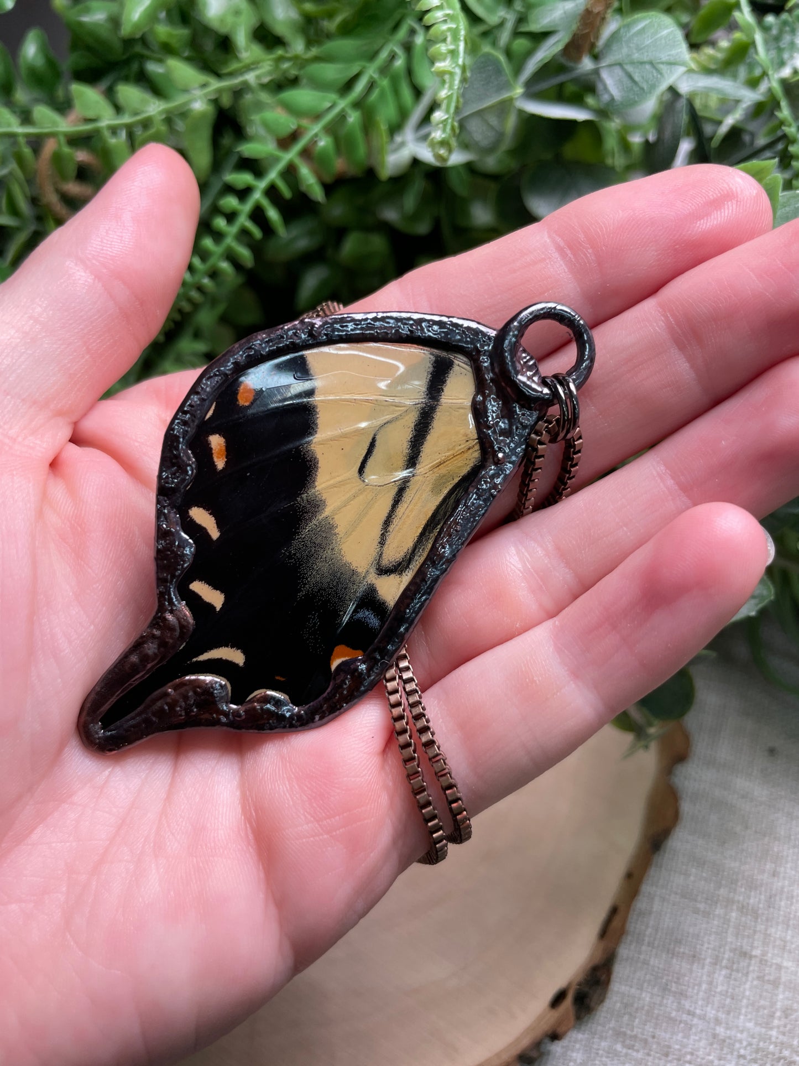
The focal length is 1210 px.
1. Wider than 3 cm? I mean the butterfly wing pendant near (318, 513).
yes
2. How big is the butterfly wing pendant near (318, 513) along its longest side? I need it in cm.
8.6 cm
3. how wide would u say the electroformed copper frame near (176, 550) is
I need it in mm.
44 mm
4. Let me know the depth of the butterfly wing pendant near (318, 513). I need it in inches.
6.7 in
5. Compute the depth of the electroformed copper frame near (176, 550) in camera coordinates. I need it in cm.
16.8 cm
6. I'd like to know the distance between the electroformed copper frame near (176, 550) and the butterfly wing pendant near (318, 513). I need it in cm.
2.0 cm
